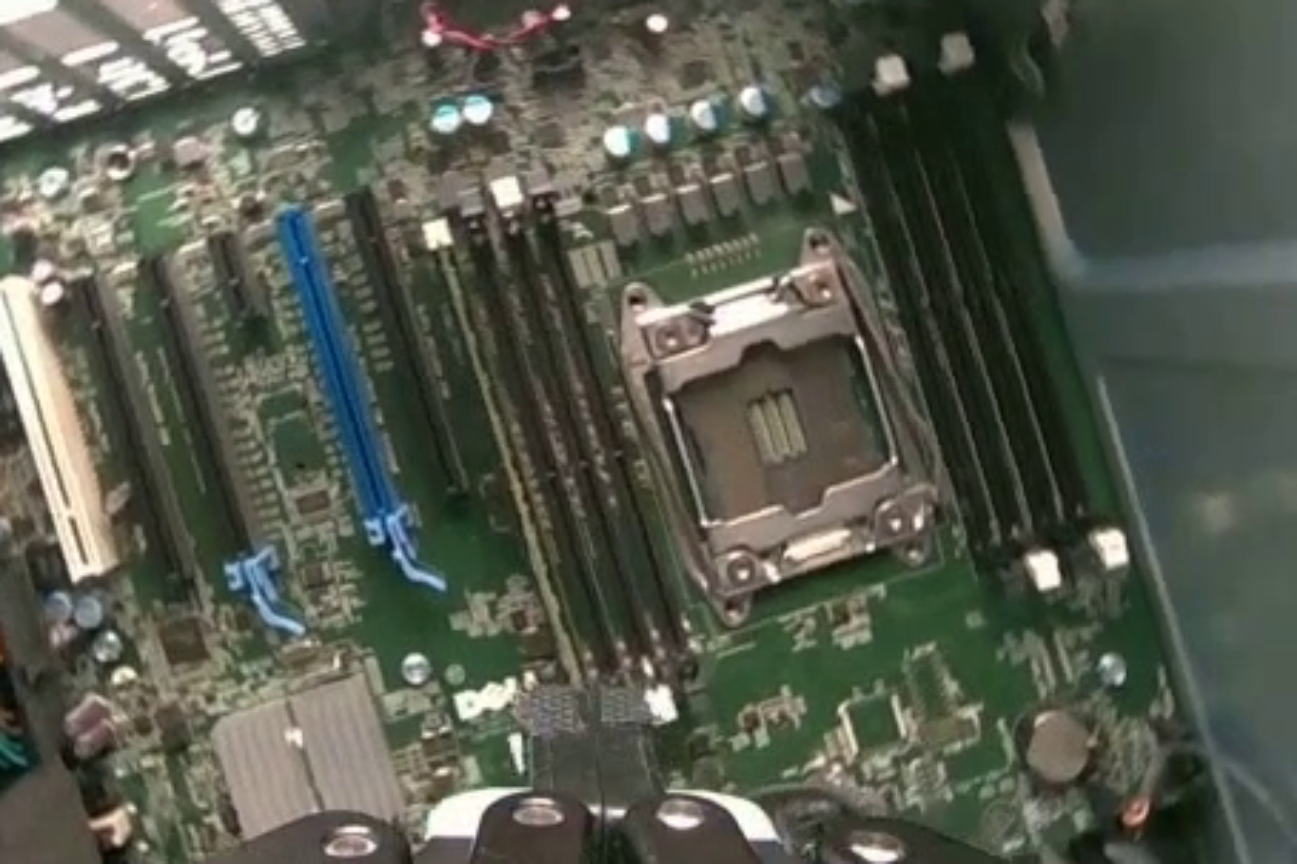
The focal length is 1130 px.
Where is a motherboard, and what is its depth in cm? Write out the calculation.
Location: (414, 377)
Endpoints: (45, 609), (1046, 288)
Span in the image = sqrt((1046 - 45)^2 + (609 - 288)^2) = 1051 px
Actual span: about 30.5 cm
Depth = focal length * actual span / span in the image = 1130 * 30.5 / 1051 = 32.8 cm
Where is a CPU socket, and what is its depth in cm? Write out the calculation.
Location: (782, 414)
Endpoints: (739, 286), (829, 566)
Span in the image = sqrt((829 - 739)^2 + (566 - 286)^2) = 294 px
Actual span: about 8.5 cm
Depth = focal length * actual span / span in the image = 1130 * 8.5 / 294 = 32.7 cm
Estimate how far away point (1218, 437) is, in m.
0.277
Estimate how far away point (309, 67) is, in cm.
32.8
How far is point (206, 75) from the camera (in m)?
0.319
